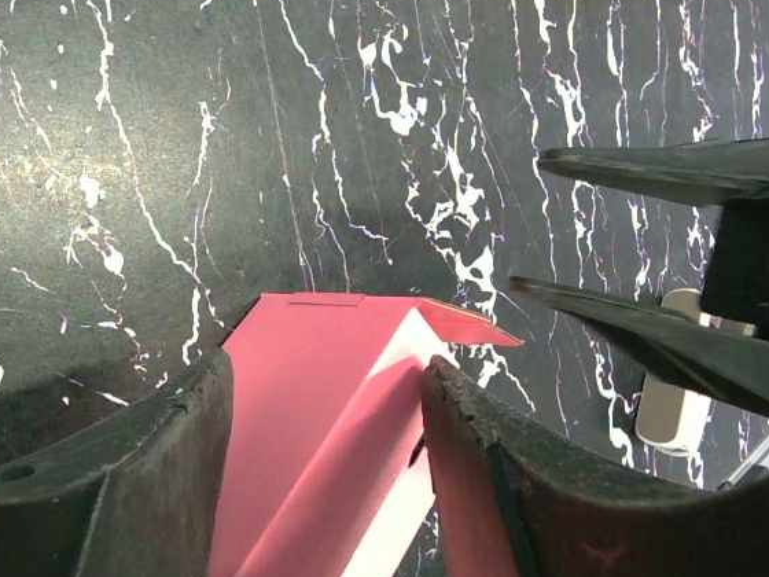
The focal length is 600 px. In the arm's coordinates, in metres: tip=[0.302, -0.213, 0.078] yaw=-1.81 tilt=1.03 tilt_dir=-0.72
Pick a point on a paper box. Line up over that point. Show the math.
Paper box: pixel (326, 499)
Going straight down, the gripper lands at: (324, 363)
Gap right in the image ≈ -0.011 m
Gap up in the image ≈ -0.027 m
Image right, in the arm's axes = (cos(yaw), sin(yaw)) = (cos(-1.81), sin(-1.81)) = (-0.237, -0.972)
Image up, in the arm's axes = (-sin(yaw), cos(yaw)) = (0.972, -0.237)
Move = gap right * image right + gap up * image up = -0.011 * (-0.237, -0.972) + (-0.027) * (0.972, -0.237) = (-0.024, 0.017) m
Target = tip + move = (0.302, -0.213) + (-0.024, 0.017) = (0.278, -0.196) m
Length of the move = sqrt((-0.024)^2 + 0.017^2) = 0.029 m
Already lined up (within 0.02 m)? 0.029 >= 0.02, so no
